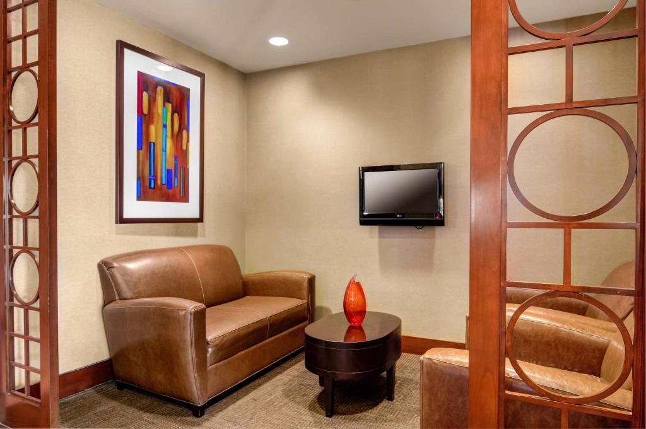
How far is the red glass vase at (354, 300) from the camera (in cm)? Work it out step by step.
Edges: (355, 275), (354, 326)
Physical size ≈ 33.9 cm
Size in the image = sqrt((355 - 354)^2 + (326 - 275)^2) = 51 px
Focal length ≈ 410 px
Distance from the camera = focal length * physical size / size in the image = 410 * 33.9 / 51 = 272.5 cm
